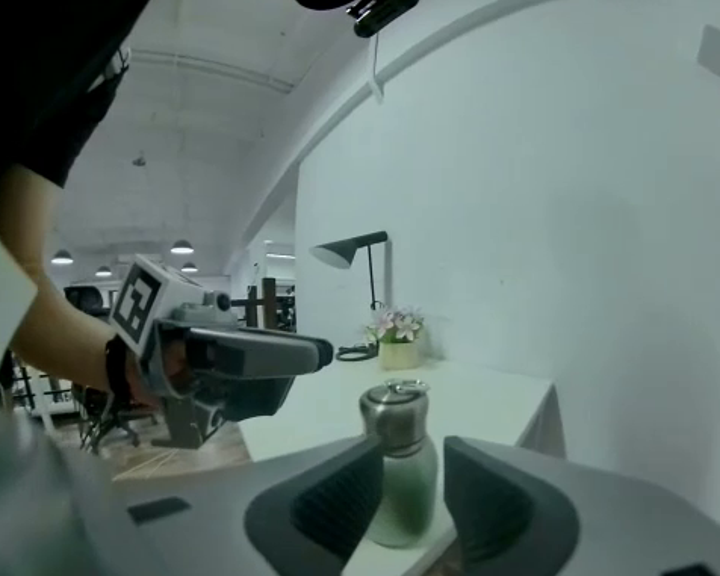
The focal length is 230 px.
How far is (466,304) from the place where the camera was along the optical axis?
0.64 m

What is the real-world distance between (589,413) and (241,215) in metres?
5.60

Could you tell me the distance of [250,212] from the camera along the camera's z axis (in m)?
3.71

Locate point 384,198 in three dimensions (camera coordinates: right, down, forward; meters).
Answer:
(0.100, -0.395, 0.989)

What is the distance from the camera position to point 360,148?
118.0 centimetres

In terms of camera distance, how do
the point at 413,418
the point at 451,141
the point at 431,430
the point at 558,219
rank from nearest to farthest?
the point at 413,418 < the point at 431,430 < the point at 558,219 < the point at 451,141

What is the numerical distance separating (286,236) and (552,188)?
212.74 inches

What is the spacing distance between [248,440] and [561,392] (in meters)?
0.69

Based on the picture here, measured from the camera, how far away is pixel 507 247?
54.4 centimetres

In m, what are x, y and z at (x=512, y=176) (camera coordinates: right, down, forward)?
(0.411, -0.336, 0.536)

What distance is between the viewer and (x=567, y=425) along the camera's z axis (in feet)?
1.16

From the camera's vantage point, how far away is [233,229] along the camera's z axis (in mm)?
5343

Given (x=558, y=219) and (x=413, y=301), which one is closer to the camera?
(x=558, y=219)

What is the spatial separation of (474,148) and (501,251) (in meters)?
0.37

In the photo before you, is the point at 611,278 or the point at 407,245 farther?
the point at 407,245

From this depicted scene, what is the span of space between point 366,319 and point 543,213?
810 millimetres

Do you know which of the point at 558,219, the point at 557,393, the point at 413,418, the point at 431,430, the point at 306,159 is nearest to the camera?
the point at 413,418

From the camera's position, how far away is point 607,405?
285 mm

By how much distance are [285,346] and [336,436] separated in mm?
267

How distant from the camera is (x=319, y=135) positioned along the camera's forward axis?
5.269 ft

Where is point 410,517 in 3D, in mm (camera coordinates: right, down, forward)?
(31, 178, 121)

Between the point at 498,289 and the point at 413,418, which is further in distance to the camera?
the point at 498,289

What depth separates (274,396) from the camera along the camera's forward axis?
18.5 cm
